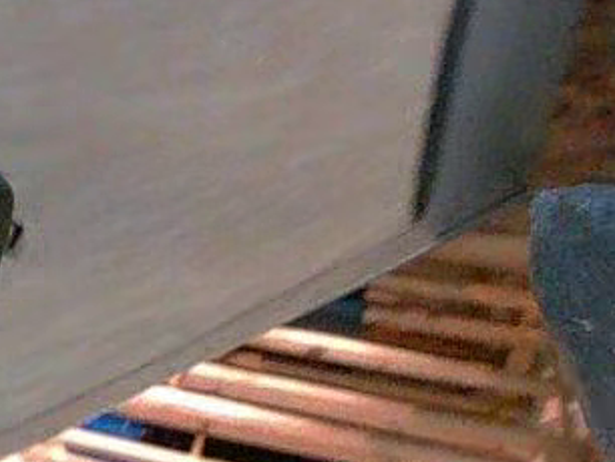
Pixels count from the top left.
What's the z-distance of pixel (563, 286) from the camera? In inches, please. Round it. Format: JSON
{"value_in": 4}
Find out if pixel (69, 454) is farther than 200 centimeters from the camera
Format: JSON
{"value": false}
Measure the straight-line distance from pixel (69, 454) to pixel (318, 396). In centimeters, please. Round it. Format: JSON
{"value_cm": 32}
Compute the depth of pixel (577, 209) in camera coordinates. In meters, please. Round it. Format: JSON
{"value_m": 0.09}
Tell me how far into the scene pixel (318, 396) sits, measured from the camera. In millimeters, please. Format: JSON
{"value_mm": 601}
